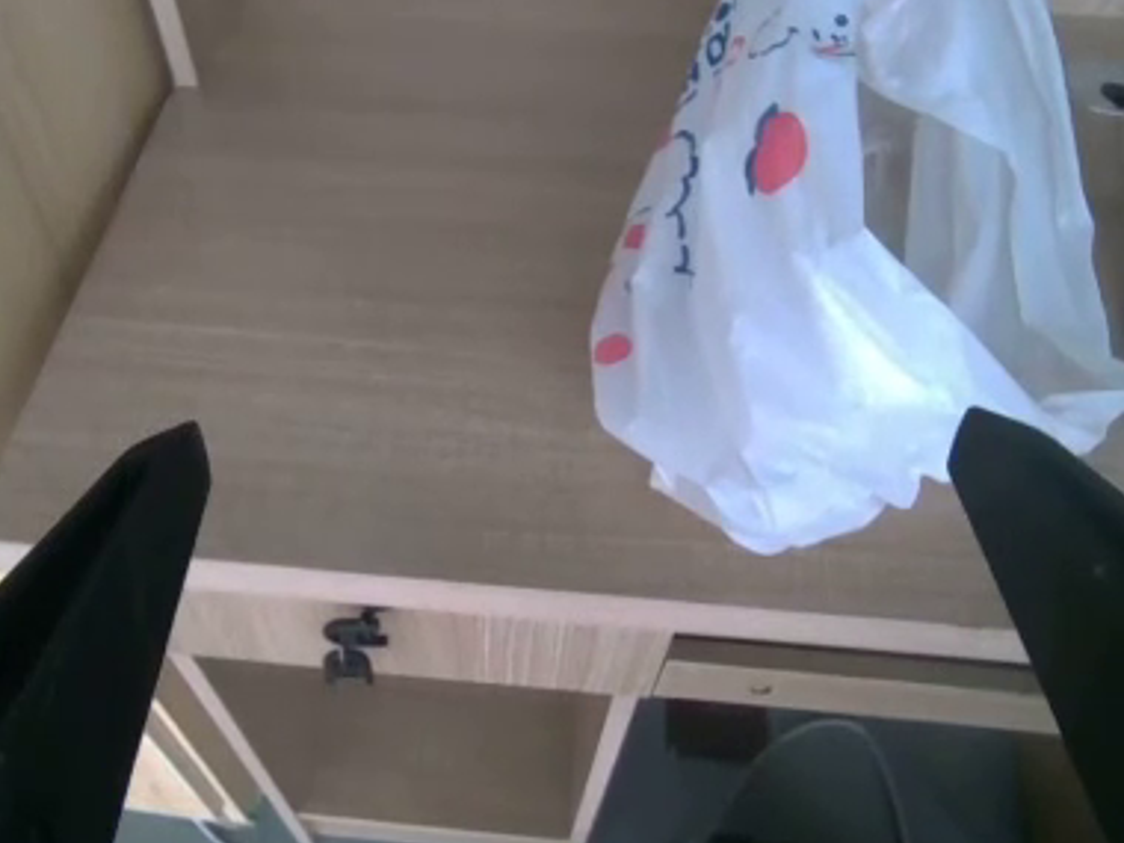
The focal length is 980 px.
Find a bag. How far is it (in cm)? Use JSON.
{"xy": [838, 267], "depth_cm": 30.2}
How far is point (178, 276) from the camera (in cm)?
52.1
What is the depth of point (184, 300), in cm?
51.2
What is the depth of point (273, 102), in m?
0.61
